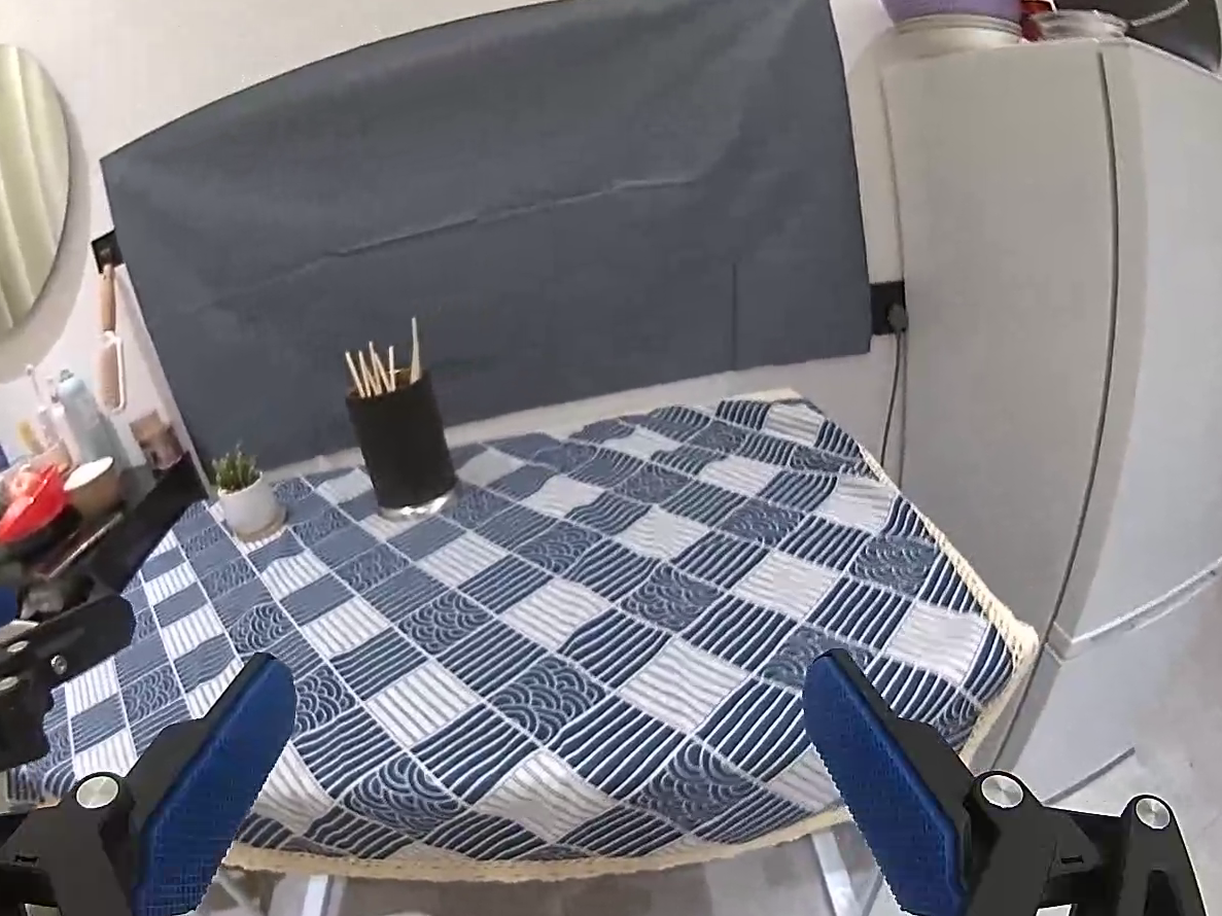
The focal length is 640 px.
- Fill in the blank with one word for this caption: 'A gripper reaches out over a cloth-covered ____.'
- Table
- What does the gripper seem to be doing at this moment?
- Hovering open, holding nothing
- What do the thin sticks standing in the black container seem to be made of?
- Wood or bamboo
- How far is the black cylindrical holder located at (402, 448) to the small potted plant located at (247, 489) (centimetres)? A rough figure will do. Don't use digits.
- Twenty-three centimetres.
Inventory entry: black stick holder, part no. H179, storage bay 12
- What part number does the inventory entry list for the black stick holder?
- H179
